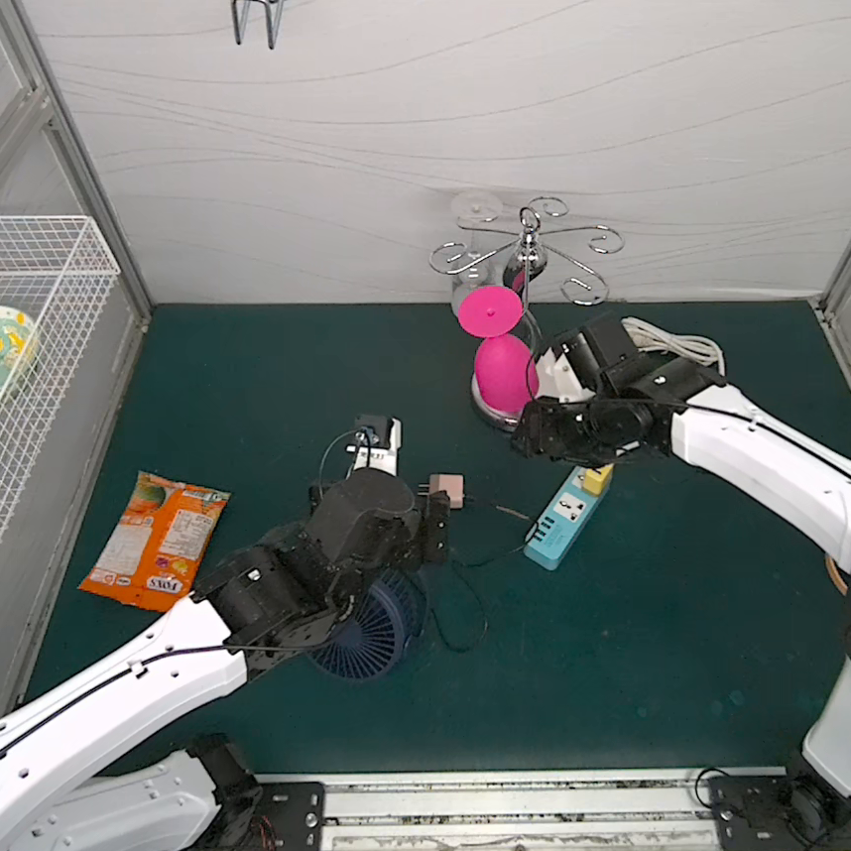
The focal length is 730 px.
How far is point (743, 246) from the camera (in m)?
1.192
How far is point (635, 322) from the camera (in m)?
1.192
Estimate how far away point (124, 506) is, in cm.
97.1
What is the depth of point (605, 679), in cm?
85.2
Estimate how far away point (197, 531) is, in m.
0.944
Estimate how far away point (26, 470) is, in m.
0.644
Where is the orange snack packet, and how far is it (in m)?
(162, 535), 0.935 m
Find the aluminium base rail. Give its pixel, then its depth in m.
(375, 818), 0.764 m
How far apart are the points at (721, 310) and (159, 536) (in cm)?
93.9
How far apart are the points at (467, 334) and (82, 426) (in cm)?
64.5
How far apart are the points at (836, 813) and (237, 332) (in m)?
1.011
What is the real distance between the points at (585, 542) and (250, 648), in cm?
56.1
